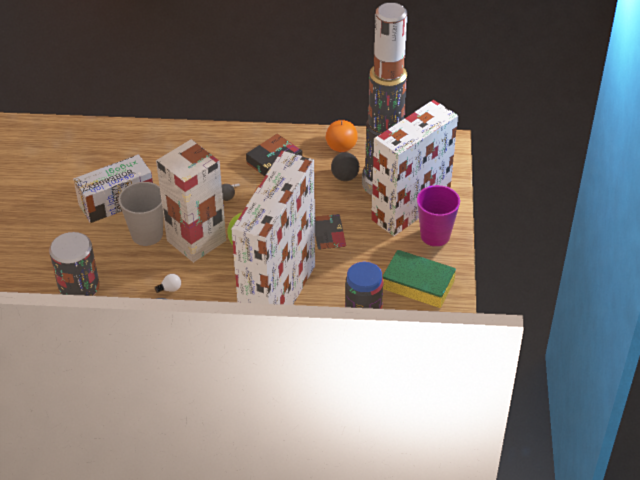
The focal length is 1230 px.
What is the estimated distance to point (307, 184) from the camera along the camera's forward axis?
81.59 inches

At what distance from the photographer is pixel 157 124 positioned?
99.77 inches

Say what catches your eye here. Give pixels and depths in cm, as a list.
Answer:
- cup (143, 212): 221.9 cm
- sponge (418, 278): 219.0 cm

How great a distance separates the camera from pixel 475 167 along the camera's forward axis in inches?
138.50

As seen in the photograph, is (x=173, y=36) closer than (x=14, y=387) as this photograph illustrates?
No

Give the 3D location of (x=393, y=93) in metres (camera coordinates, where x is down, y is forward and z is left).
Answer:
(-0.262, 2.202, -0.131)

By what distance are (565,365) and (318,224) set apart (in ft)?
2.418

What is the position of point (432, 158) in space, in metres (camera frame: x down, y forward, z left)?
(-0.149, 2.252, -0.206)

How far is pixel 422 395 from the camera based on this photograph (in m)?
1.685

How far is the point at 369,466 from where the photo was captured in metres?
1.819

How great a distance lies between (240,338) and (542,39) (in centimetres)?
256.7

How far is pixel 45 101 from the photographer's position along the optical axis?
372.9 cm

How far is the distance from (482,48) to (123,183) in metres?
1.883

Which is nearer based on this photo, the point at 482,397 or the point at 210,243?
the point at 482,397

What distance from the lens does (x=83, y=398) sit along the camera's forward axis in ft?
5.709

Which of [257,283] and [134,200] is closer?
[257,283]

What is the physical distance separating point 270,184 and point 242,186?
38.8 centimetres

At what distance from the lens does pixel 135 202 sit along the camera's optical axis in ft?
7.527
